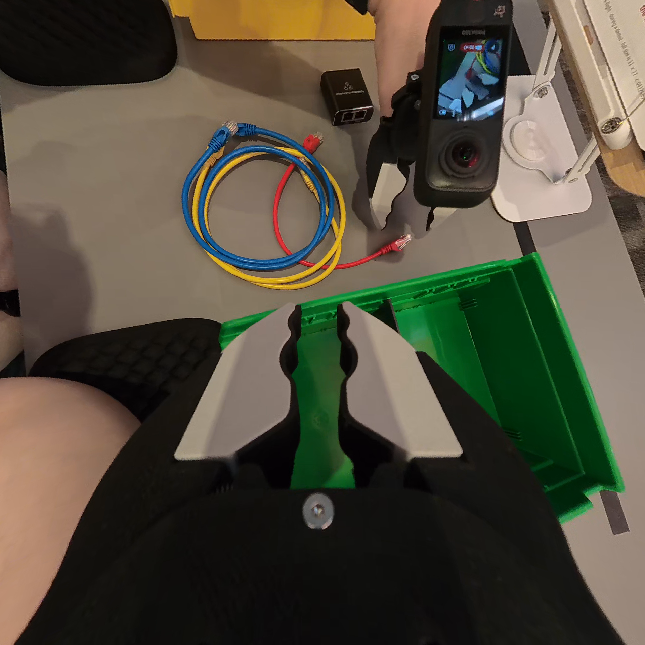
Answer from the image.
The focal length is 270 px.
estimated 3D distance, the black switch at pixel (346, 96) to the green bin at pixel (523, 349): 0.356 metres
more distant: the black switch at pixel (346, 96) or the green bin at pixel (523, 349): the black switch
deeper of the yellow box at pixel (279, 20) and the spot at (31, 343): the yellow box at pixel (279, 20)
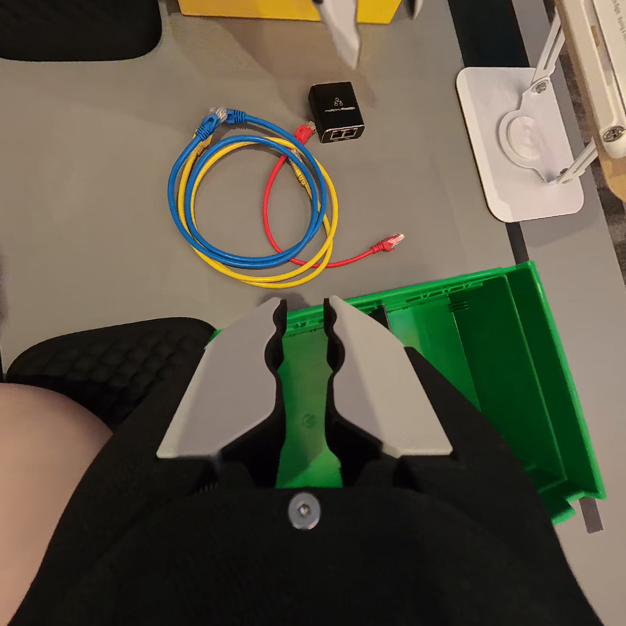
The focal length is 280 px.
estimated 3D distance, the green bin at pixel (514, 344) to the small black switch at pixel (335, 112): 0.319 metres
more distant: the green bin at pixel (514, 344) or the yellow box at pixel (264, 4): the yellow box
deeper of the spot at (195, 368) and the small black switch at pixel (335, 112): the small black switch at pixel (335, 112)
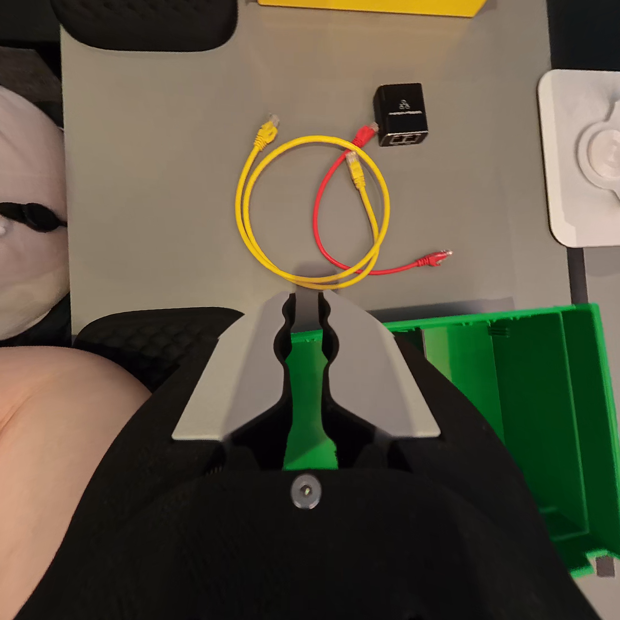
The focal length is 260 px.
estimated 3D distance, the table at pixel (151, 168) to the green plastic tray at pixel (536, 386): 0.464 metres
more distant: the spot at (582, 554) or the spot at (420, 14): the spot at (420, 14)
